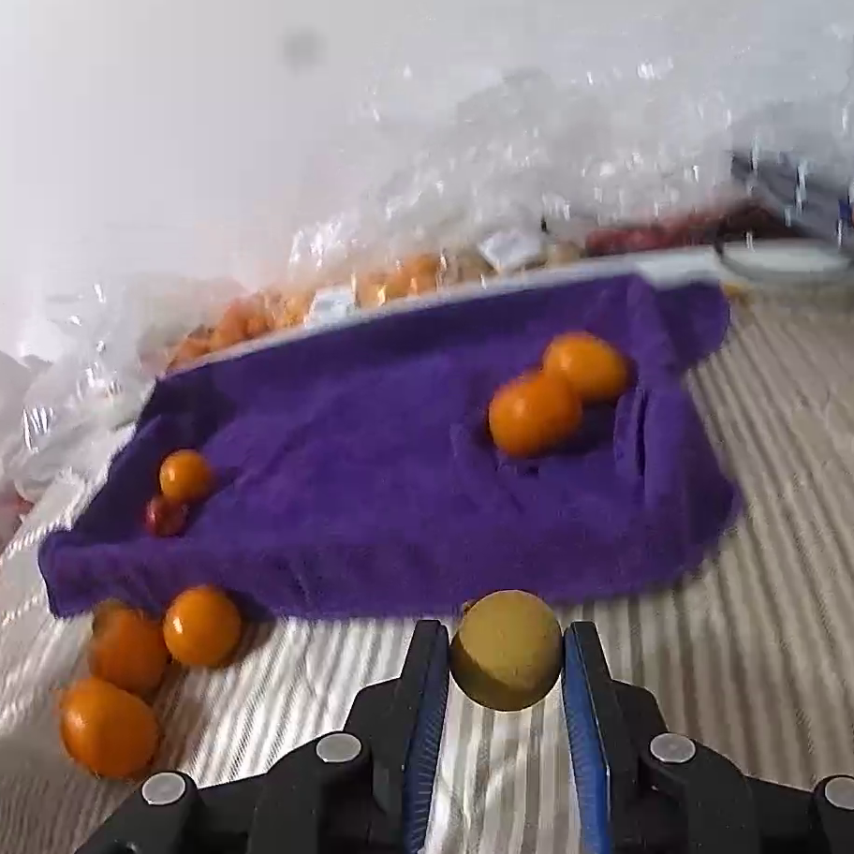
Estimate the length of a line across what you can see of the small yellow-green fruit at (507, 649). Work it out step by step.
Actual size ≈ 2.6 cm
Edge pixels: (507, 591), (507, 711)
Apparent size = 711 − 591 = 120 px
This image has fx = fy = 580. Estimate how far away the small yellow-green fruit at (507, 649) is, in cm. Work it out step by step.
Depth = focal length × actual size ÷ apparent size = 580 × 2.6 ÷ 120 = 12.6 cm
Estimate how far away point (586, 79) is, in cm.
39.6
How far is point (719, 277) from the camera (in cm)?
32.3
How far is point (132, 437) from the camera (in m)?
0.341
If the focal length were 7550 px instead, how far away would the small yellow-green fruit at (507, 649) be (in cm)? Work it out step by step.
Depth = focal length × actual size ÷ apparent size = 7550 × 2.6 ÷ 120 = 163.6 cm
